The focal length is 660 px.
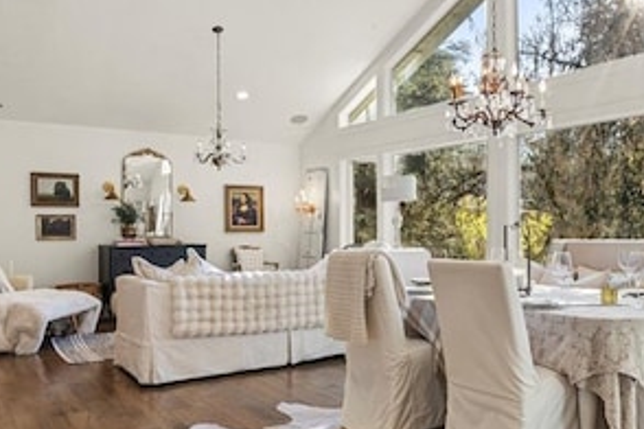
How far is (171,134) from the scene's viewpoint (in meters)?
9.85

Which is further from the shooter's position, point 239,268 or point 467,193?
point 239,268

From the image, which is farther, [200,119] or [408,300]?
[200,119]

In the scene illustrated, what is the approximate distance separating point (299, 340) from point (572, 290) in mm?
2571

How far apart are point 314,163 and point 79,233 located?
336cm

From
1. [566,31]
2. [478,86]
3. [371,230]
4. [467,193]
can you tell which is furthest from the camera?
[371,230]

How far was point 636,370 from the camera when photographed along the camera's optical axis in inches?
95.8

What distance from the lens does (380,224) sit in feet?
28.5

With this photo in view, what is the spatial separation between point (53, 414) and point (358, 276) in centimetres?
219

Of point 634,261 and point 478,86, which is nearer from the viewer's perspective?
point 634,261

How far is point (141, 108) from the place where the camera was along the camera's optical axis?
9.13m

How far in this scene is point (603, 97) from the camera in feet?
17.9

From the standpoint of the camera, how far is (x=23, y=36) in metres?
7.53

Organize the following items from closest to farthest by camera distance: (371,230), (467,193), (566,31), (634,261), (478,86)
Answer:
1. (634,261)
2. (478,86)
3. (566,31)
4. (467,193)
5. (371,230)

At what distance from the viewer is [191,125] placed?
9699mm

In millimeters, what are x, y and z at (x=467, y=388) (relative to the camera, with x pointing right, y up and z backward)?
(634, -752, -2752)

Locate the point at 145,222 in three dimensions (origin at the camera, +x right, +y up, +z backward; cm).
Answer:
(-237, -12, -960)

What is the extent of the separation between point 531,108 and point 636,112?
111 centimetres

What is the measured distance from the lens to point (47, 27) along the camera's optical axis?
24.4ft

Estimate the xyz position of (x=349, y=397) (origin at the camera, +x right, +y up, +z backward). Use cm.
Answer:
(17, -102, -364)

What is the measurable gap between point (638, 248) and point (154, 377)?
3564 mm

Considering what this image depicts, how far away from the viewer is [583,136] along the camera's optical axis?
18.9 feet

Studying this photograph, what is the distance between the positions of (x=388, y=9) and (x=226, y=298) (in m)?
4.29
